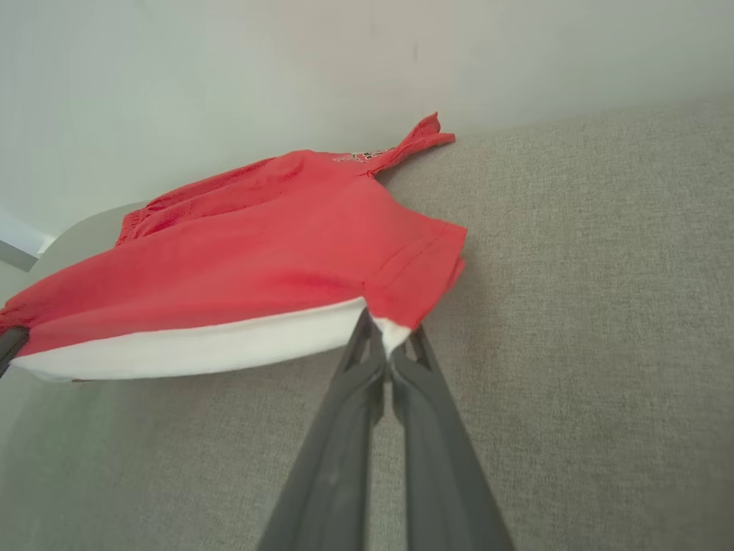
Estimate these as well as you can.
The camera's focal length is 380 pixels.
Q: Is point (452, 62) more distant from the camera than 20 cm?
A: Yes.
Q: How far does the camera sit from point (625, 54)? Answer in a sentence.
A: The range from the camera to point (625, 54) is 32.9 cm.
Q: Need the closer of point (106, 407) and point (200, 390) to the camera. Answer in a sentence.
A: Looking at point (106, 407) and point (200, 390), what sits nearer the lens is point (200, 390).
Q: In this picture, how far from the camera is point (53, 467)? Answer in a sentence.
A: In camera coordinates, point (53, 467) has a depth of 28.8 cm.
Q: Is point (559, 370) more in the foreground than point (299, 79)?
A: Yes.
